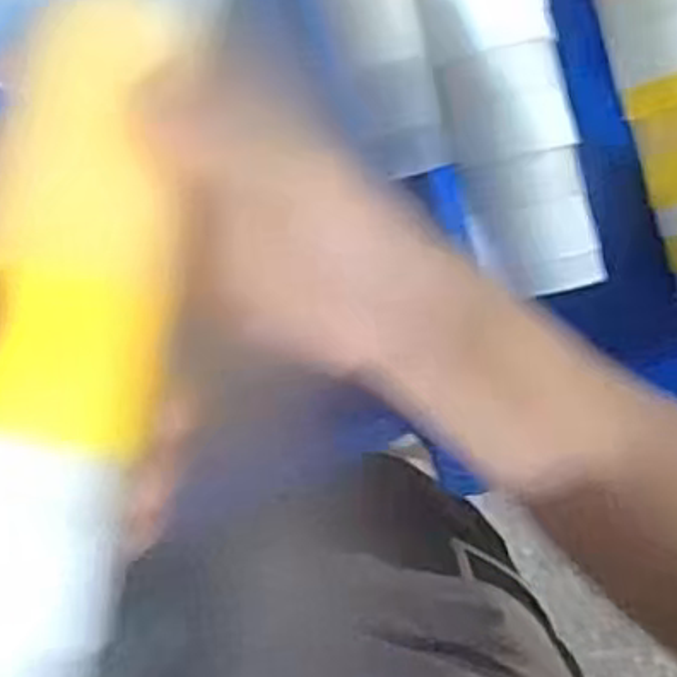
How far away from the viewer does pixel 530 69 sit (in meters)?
0.506

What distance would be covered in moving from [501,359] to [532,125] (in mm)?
207

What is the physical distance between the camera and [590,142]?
0.550m

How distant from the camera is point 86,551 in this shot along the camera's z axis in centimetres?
27.0

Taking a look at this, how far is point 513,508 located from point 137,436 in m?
0.153

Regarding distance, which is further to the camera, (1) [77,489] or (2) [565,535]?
(2) [565,535]

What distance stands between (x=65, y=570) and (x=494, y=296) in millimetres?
157

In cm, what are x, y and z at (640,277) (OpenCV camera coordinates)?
(16.3, -3.5, 55.7)

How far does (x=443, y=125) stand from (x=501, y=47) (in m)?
0.049

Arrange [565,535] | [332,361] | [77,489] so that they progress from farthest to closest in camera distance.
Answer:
[565,535] > [332,361] > [77,489]

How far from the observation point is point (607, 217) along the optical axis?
557 millimetres

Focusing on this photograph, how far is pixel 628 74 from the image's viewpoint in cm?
52.9

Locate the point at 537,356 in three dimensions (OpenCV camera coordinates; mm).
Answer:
(67, 5, 349)

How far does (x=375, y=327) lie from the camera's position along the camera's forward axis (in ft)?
1.051

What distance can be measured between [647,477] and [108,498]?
0.200 m

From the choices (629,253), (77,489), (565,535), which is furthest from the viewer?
(629,253)

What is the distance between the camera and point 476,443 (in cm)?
35.7

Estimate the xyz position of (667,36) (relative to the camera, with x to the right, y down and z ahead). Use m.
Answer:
(0.169, -0.156, 0.515)

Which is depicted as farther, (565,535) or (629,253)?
(629,253)

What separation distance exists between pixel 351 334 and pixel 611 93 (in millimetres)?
294

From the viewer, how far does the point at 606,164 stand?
21.69 inches

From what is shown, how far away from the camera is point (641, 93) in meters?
0.530
